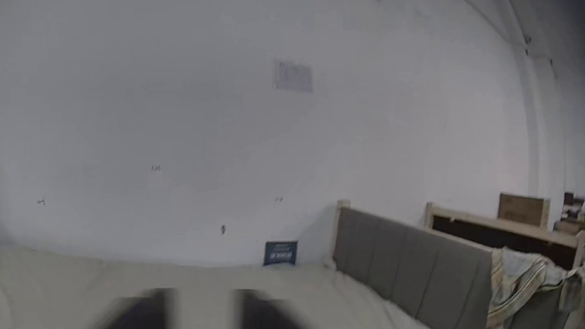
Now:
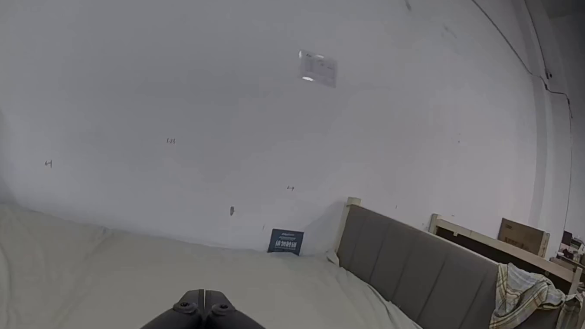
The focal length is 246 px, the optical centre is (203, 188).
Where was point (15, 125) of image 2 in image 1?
[6, 166]
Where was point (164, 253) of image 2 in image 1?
[160, 278]
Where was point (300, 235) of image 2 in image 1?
[294, 244]
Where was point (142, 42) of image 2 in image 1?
[118, 74]
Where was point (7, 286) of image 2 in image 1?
[11, 324]
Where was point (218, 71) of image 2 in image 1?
[194, 94]
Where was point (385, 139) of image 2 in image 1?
[369, 137]
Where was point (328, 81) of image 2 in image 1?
[305, 87]
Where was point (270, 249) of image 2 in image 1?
[266, 262]
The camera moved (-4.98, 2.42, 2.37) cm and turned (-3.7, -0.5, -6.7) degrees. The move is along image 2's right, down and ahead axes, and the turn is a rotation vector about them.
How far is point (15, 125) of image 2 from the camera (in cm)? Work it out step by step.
Same point in image 1: (6, 166)
Lens distortion: too large to triangulate
Depth by eye ≈ 110.1 cm
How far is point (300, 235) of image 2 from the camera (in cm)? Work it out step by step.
Same point in image 1: (294, 244)
Lens distortion: too large to triangulate
Depth by eye ≈ 120.5 cm
